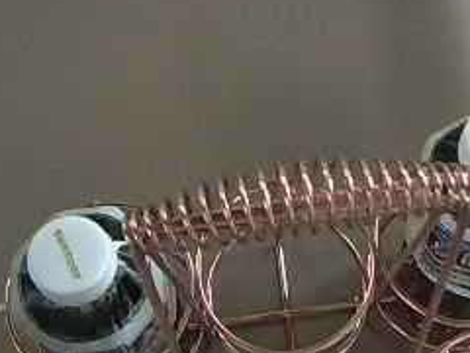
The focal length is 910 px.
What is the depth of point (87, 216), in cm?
35.3
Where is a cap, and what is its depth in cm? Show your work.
Location: (69, 253)
Edges: (39, 228), (103, 292)
Size in pixels = sqrt((103 - 39)^2 + (292 - 228)^2) = 91 px
True size ≈ 3.2 cm
Depth = focal length * true size / size in pixels = 910 * 3.2 / 91 = 32.0 cm
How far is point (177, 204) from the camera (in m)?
0.24
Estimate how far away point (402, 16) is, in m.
0.63
